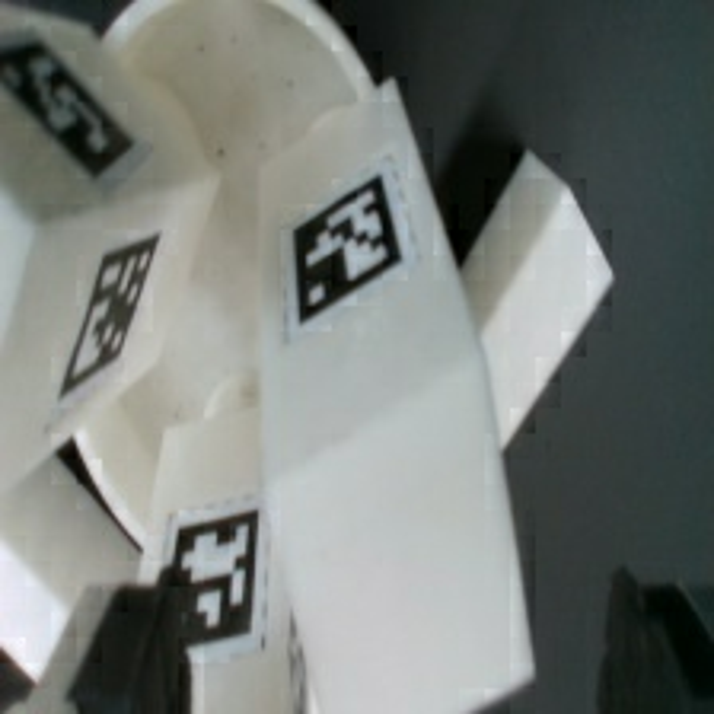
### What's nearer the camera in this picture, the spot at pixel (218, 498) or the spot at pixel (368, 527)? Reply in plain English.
The spot at pixel (368, 527), I think.

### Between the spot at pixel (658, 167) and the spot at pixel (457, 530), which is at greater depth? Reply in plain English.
The spot at pixel (658, 167), it's more distant.

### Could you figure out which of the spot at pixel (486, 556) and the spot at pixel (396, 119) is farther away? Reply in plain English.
The spot at pixel (396, 119) is the farther one.

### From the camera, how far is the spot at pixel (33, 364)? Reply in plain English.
Somewhere near 8.0 centimeters.

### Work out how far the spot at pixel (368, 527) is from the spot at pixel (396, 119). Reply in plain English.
roughly 5.8 centimeters

